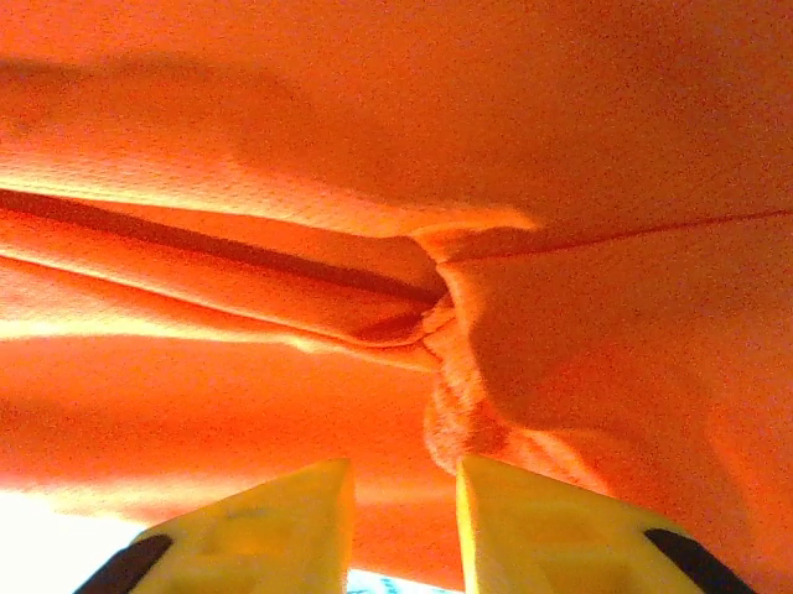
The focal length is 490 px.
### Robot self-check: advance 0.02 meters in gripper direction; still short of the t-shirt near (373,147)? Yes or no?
Yes.

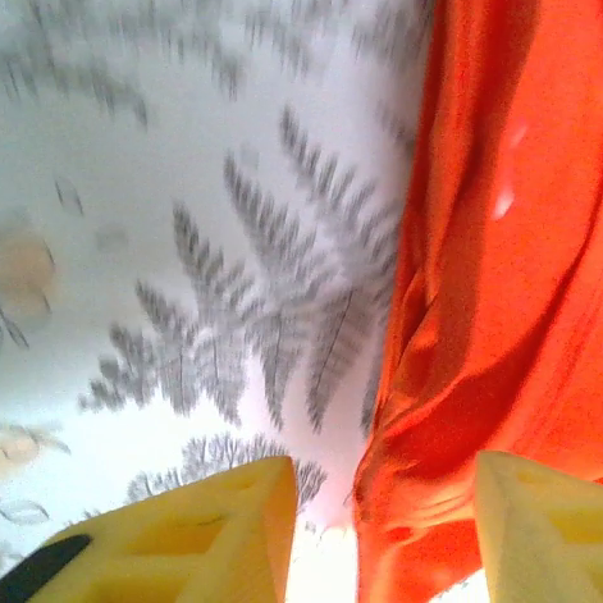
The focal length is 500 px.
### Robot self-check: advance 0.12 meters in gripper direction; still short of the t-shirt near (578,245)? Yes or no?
No.

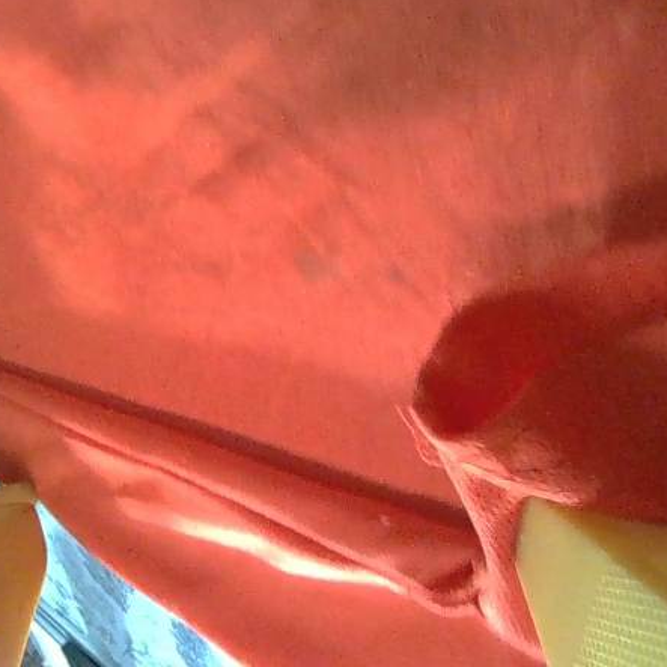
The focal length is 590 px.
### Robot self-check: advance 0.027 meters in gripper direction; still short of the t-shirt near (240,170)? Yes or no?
Yes.

